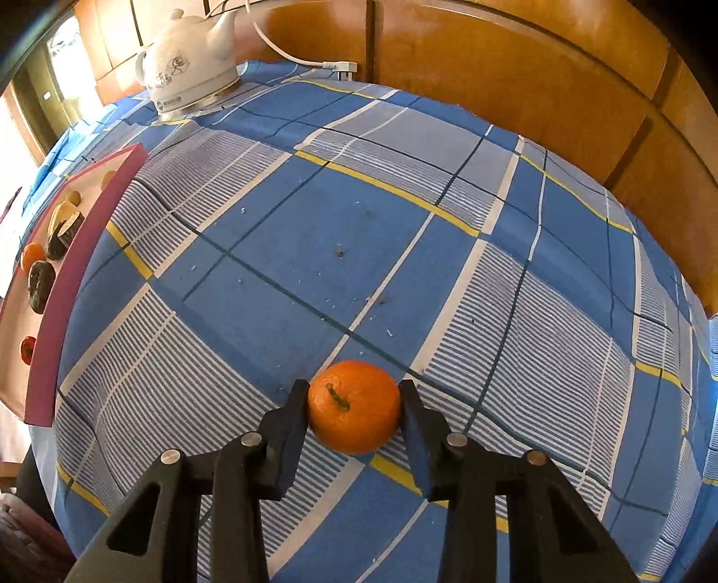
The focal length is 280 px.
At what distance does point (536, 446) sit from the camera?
0.374 feet

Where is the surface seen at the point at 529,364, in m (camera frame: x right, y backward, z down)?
(0.103, -0.135, 0.030)

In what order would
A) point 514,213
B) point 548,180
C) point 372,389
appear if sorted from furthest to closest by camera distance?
point 548,180, point 514,213, point 372,389

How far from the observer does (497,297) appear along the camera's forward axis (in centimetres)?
15.2

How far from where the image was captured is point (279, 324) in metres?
0.144

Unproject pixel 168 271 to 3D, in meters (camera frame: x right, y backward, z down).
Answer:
(-0.125, -0.156, -0.029)

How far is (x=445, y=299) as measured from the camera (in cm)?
15.2

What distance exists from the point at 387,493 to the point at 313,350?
8.0cm

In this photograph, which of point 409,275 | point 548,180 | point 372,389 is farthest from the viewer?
point 548,180

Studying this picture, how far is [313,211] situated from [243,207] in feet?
0.177

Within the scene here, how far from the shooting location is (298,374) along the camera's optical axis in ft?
0.436

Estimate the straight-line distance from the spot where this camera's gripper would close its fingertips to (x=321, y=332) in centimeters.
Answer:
3.4

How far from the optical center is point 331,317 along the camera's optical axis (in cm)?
14.7

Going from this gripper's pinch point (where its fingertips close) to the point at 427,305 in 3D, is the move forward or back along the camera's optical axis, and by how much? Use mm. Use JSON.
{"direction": "forward", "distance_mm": 21}

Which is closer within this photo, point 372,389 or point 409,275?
point 372,389

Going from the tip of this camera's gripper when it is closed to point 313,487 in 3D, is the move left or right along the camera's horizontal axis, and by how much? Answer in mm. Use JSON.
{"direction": "left", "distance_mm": 19}

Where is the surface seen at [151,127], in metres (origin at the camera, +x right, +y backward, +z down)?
(-0.319, -0.271, -0.294)

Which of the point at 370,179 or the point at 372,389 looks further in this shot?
the point at 370,179

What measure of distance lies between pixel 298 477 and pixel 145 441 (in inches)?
3.53

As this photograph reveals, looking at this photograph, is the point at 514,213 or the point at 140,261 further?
the point at 514,213

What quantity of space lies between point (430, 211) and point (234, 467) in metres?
0.185

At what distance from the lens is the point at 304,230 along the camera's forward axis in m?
0.172

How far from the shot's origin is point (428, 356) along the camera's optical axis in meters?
0.138

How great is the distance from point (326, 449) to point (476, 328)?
0.102 m

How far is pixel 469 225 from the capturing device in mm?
174

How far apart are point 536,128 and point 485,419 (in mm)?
362

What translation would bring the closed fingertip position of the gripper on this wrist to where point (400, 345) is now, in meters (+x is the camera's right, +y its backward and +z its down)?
(0.023, -0.011, -0.019)
